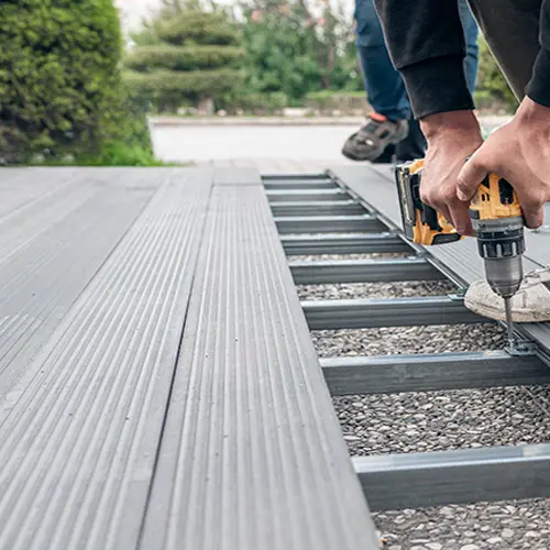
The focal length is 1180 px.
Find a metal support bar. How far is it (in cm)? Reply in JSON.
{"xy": [508, 474], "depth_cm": 110.3}
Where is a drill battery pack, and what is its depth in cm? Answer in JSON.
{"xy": [418, 210], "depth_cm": 147.7}
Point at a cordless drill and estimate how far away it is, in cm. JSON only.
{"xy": [486, 229], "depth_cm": 132.3}
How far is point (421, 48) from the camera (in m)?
1.412
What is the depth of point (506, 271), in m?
1.366
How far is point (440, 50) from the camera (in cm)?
141.0
